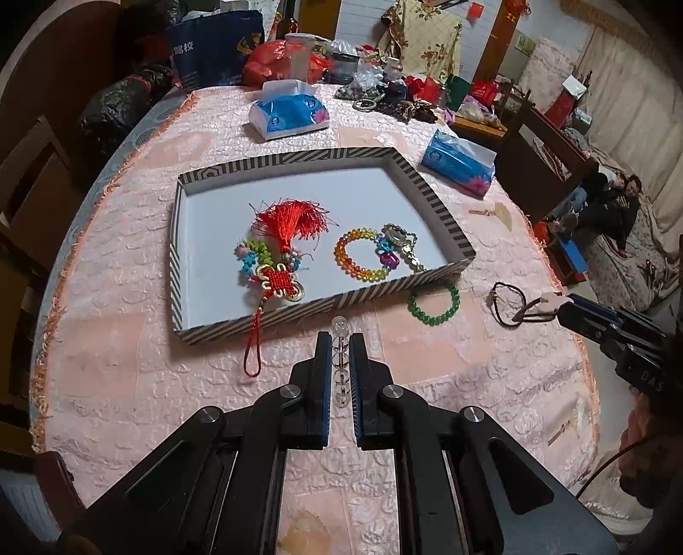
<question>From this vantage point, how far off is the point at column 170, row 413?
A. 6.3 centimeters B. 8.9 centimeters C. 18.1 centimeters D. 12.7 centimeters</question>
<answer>C</answer>
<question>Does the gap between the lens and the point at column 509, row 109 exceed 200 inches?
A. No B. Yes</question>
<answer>A</answer>
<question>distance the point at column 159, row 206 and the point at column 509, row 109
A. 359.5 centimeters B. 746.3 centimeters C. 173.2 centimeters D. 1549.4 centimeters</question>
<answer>A</answer>
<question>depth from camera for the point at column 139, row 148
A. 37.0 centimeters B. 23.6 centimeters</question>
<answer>A</answer>
